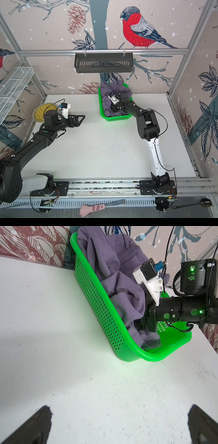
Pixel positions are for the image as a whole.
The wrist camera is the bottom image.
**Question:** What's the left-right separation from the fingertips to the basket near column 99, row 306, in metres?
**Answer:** About 0.048 metres left.

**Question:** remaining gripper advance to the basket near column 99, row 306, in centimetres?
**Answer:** 27.3 centimetres from the fingertips.

